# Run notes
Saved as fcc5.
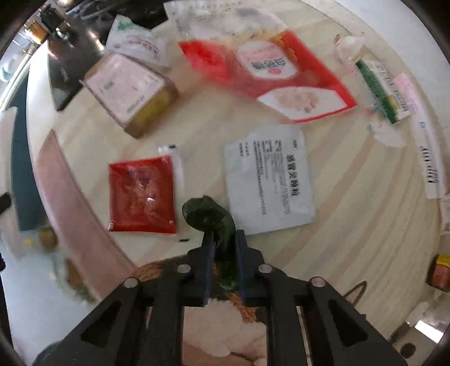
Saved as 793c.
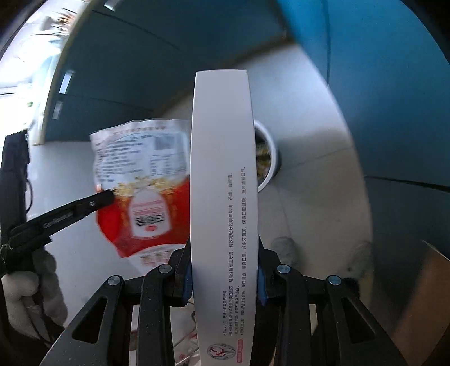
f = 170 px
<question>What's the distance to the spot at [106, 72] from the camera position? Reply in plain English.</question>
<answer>17.5 inches.</answer>
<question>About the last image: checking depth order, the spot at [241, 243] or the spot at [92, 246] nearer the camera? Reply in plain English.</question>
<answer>That's the spot at [241, 243].</answer>
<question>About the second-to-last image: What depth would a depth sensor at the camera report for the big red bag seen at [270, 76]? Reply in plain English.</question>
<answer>5.3 inches or so.</answer>
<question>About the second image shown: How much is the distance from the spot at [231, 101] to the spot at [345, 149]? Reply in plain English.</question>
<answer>I'd say 25.4 inches.</answer>
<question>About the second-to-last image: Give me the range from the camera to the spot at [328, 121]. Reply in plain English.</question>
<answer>That's 5.3 inches.</answer>
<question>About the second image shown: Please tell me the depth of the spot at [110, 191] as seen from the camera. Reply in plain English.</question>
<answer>I'd estimate 6.9 inches.</answer>
